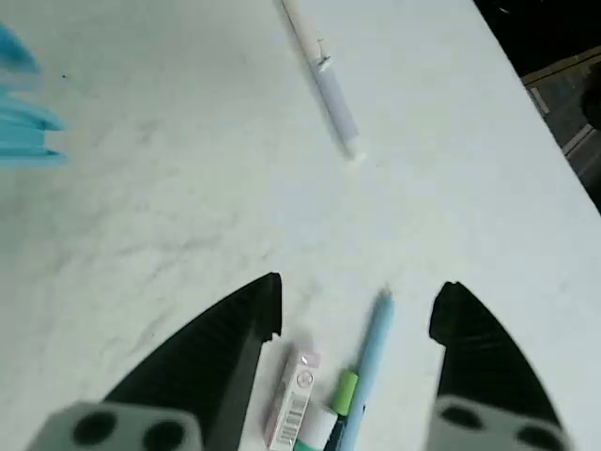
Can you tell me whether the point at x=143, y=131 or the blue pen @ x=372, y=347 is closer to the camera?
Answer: Of the blue pen @ x=372, y=347 and the point at x=143, y=131, the one nearer the lens is the point at x=143, y=131.
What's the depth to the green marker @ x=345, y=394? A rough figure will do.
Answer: The green marker @ x=345, y=394 has a depth from the camera of 29 centimetres.
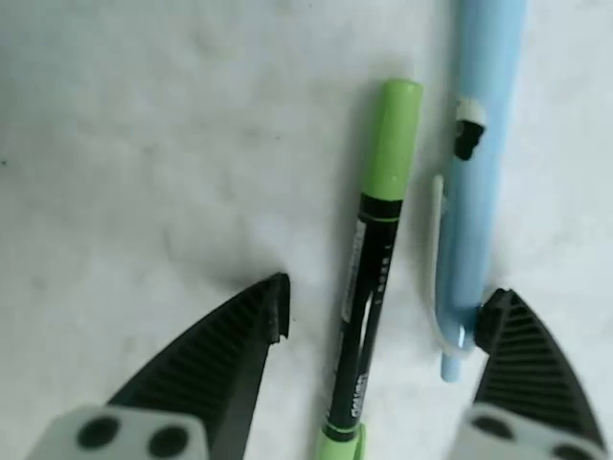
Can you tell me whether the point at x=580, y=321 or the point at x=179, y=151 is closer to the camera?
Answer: Of the point at x=179, y=151 and the point at x=580, y=321, the one nearer the lens is the point at x=179, y=151.
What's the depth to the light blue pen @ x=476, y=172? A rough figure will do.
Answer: The light blue pen @ x=476, y=172 has a depth from the camera of 12 centimetres.
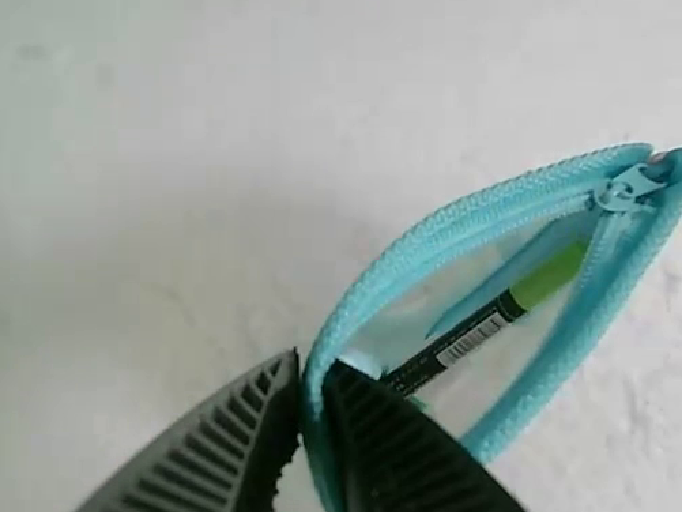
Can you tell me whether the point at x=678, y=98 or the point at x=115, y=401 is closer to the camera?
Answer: Of the point at x=115, y=401 and the point at x=678, y=98, the one nearer the lens is the point at x=115, y=401.
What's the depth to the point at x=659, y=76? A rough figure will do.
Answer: The point at x=659, y=76 has a depth from the camera of 41 centimetres.
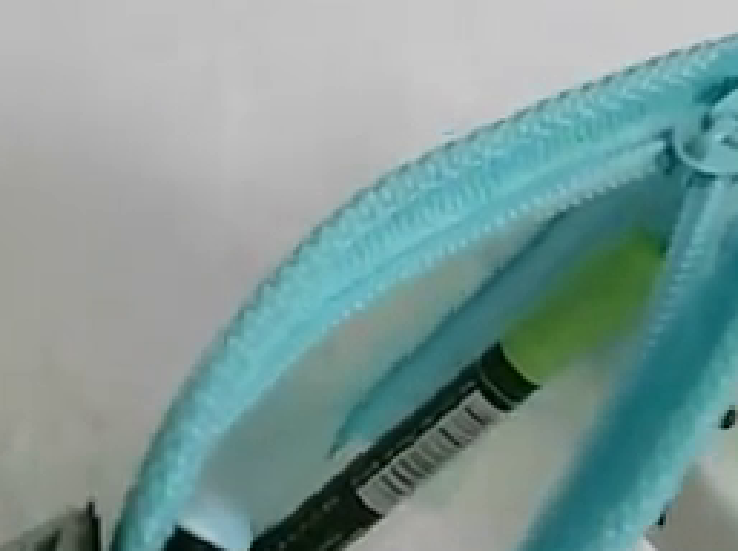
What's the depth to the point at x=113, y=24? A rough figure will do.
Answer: The point at x=113, y=24 has a depth from the camera of 39 centimetres.
